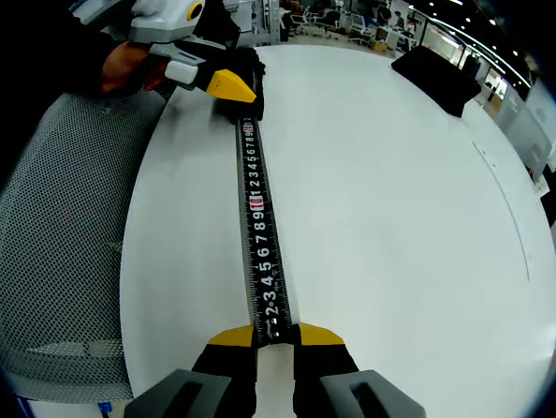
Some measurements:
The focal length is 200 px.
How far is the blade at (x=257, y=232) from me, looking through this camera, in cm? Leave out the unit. 13.5
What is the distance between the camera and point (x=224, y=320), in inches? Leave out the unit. 4.9
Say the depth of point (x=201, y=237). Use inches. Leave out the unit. 6.1
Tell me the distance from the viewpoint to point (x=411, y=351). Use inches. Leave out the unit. 4.1
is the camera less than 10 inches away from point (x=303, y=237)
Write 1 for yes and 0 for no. 1
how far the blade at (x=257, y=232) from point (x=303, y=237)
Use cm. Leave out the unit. 4.0
